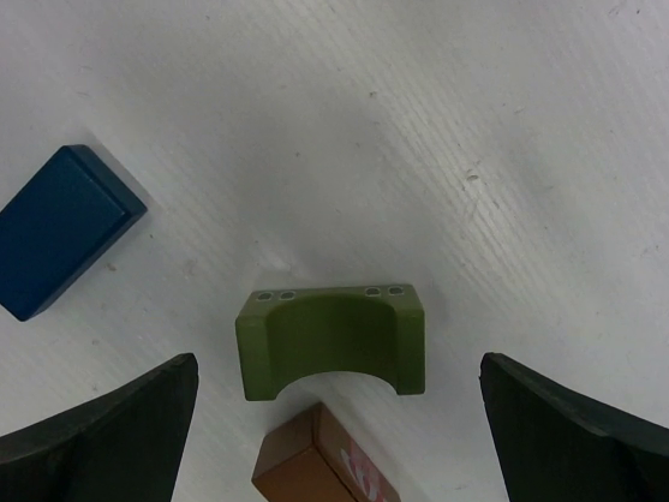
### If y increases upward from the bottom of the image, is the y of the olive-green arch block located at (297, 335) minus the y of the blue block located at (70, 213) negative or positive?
Negative.

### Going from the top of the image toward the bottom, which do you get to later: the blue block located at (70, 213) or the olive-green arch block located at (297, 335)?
The olive-green arch block.

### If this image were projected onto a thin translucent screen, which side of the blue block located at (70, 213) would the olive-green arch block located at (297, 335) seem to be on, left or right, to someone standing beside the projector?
Right.

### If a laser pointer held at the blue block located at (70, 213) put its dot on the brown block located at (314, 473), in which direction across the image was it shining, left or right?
Right.

